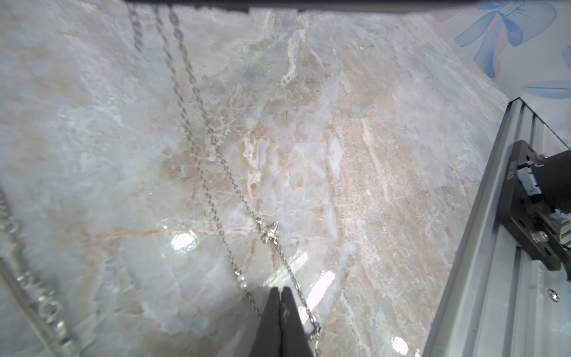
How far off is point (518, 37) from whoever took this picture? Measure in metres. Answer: 0.383
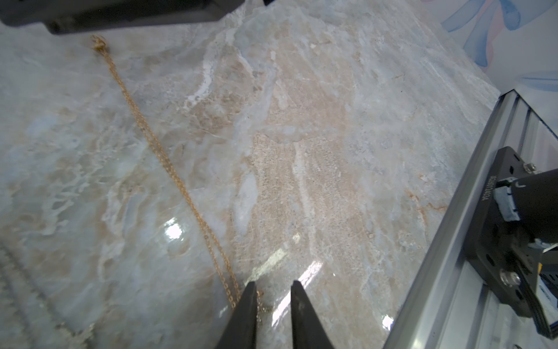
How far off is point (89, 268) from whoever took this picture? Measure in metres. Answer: 0.089
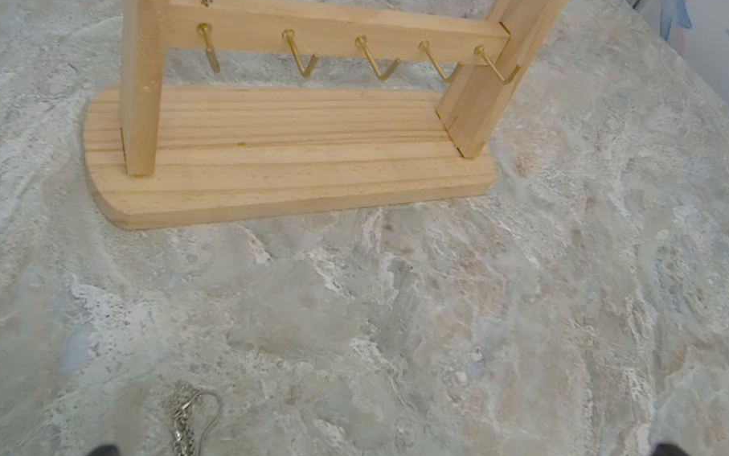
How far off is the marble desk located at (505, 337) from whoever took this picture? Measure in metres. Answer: 0.303
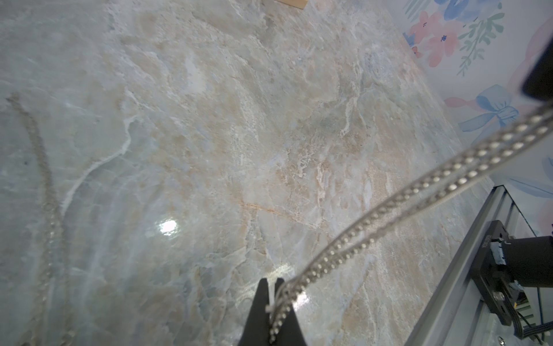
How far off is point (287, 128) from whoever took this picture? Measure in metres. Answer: 0.194
